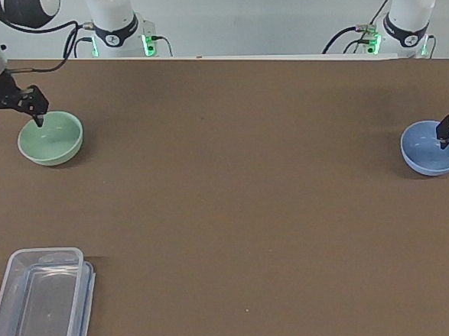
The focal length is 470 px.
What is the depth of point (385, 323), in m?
0.859
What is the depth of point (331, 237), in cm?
95.5
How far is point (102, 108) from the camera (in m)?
1.141
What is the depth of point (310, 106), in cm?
116.1
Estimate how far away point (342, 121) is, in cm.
113.5
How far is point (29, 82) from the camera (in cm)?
118.3
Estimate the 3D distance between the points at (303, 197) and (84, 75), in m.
0.649
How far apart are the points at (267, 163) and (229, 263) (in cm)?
24.8
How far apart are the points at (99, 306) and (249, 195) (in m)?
0.362
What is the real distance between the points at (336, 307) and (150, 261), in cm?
36.7
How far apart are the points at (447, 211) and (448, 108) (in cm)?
29.7
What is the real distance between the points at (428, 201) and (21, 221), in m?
0.854
